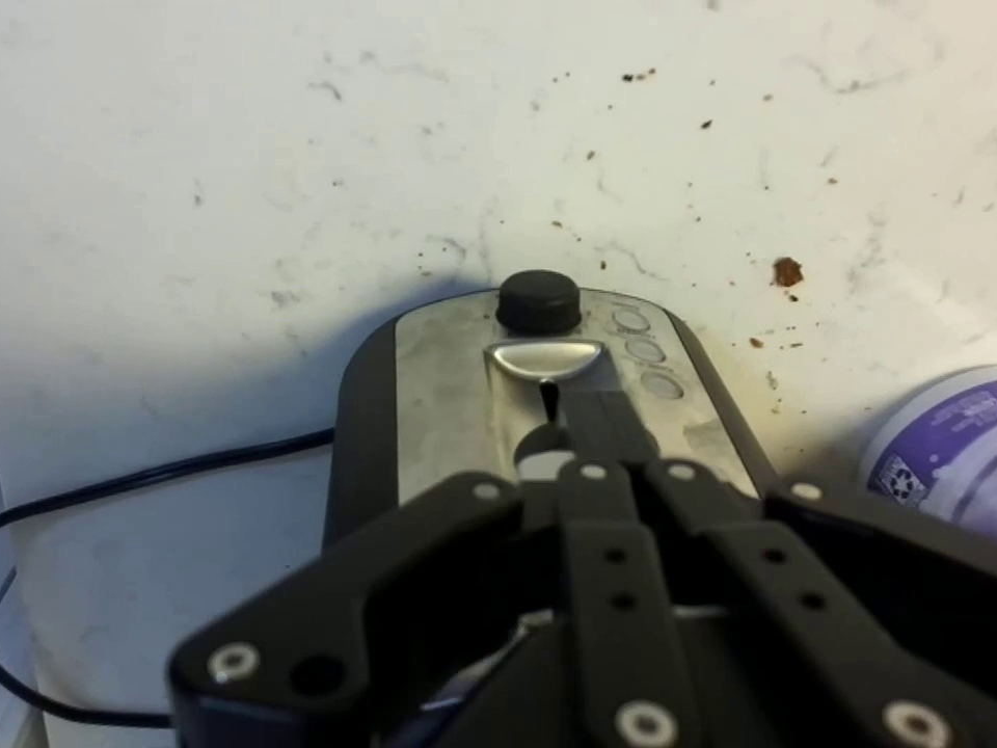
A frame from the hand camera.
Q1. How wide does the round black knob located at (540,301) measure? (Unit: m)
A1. 0.028

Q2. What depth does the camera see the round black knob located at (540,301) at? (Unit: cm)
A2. 25.3

